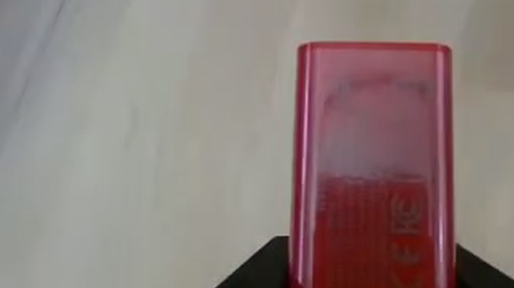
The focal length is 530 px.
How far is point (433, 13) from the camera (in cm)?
28.8
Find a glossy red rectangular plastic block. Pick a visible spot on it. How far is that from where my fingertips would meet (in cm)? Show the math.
Where the fingertips would meet: at (357, 261), depth ≈ 11.0 cm
Glossy red rectangular plastic block: at (371, 204), depth ≈ 8.5 cm
Ahead = object depth - fingertip depth = 8.5 - 11.0 = -2.5 cm
Right of the fingertips ≈ 0.0 cm
Down from the fingertips ≈ -1.3 cm
Distance = √(ahead² + right² + down²) = √((-2.5)² + 0.0² + (-1.3)²) = 2.8 cm
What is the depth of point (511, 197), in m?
0.265
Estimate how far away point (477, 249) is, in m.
0.260
